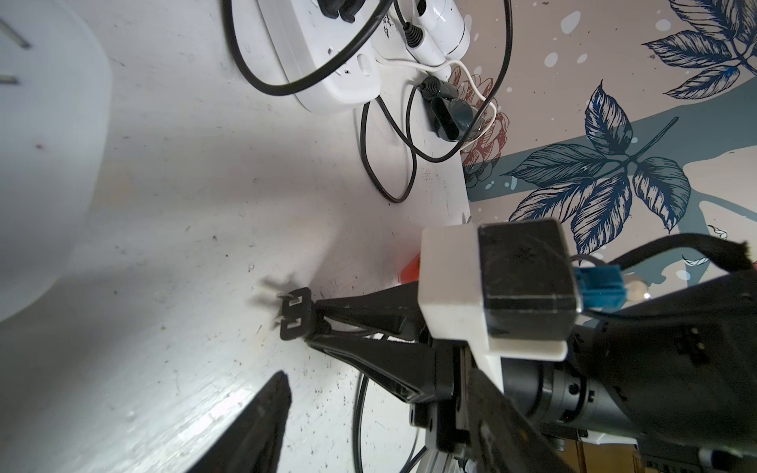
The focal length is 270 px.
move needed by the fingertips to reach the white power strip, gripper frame left 0.044 meters, up 0.116 meters, forward 0.146 meters
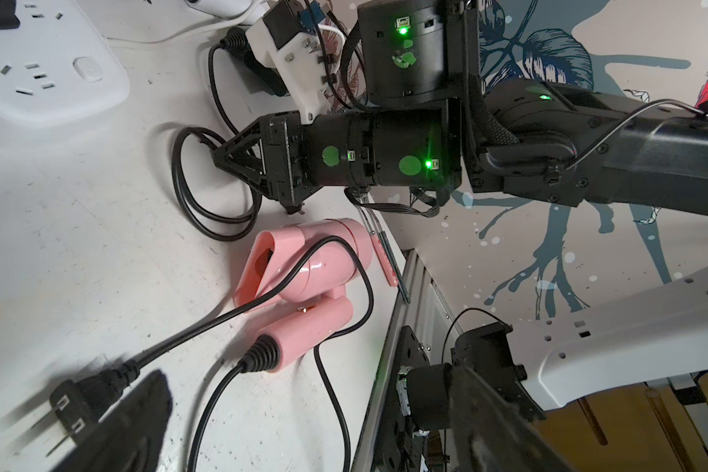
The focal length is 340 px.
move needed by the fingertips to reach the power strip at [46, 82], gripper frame left 0.153 meters, up 0.052 meters, forward 0.142 meters
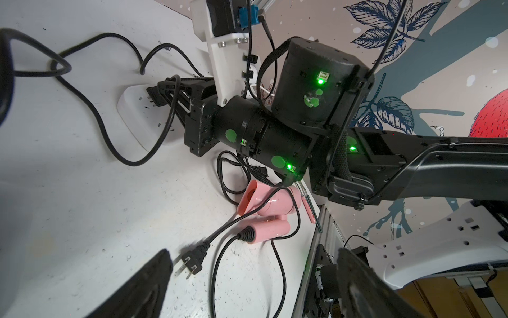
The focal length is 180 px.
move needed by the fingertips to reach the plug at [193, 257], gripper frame left 0.075 meters, down 0.120 meters, forward 0.084 meters
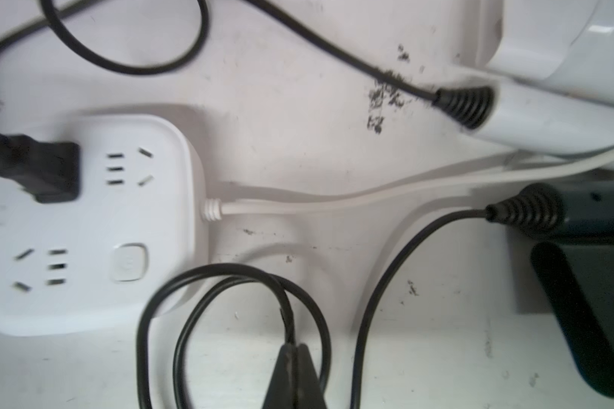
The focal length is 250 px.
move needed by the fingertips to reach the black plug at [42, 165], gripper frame left 0.106 meters, up 0.057 meters, forward 0.039 meters
